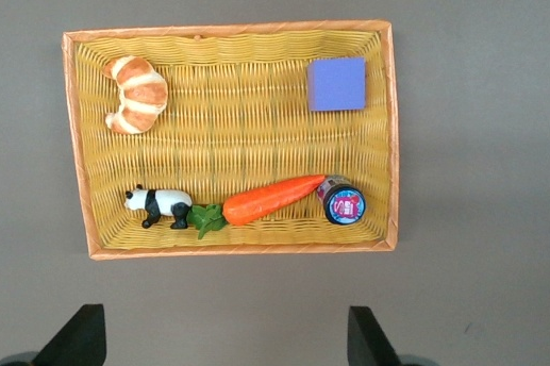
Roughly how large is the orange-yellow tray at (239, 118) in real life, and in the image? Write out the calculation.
True size ≈ 40.1 cm
Edges: (72, 145), (397, 134)
Size in pixels = sqrt((397 - 72)^2 + (145 - 134)^2) = 325 px
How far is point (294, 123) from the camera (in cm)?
56.5
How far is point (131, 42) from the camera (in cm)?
51.0
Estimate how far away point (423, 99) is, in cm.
56.2
